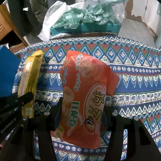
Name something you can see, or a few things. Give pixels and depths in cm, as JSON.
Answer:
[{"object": "orange bag", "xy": [83, 96], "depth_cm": 8.9}, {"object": "bench", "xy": [145, 79], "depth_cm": 16.0}]

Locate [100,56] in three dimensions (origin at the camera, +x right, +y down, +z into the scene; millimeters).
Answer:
(53, -62, 191)

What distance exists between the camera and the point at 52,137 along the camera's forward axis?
0.143 m

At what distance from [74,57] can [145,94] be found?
20.4 centimetres

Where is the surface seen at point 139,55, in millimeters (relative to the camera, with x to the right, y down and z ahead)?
(180, -76, 174)

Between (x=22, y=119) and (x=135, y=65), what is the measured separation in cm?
26.1

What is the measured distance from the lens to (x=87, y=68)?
0.310 ft

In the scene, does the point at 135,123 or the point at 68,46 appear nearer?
the point at 135,123

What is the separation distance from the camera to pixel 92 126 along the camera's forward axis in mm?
82

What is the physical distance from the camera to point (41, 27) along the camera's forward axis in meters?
0.353

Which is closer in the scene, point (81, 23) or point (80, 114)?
point (80, 114)

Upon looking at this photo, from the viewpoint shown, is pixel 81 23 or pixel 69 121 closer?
pixel 69 121

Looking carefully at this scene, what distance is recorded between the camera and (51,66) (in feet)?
0.670

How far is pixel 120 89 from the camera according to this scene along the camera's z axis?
0.166m

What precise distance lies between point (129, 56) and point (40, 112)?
0.289m

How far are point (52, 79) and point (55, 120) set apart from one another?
0.463 feet

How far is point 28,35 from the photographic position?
451 mm

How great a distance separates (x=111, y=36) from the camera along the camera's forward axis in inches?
7.71
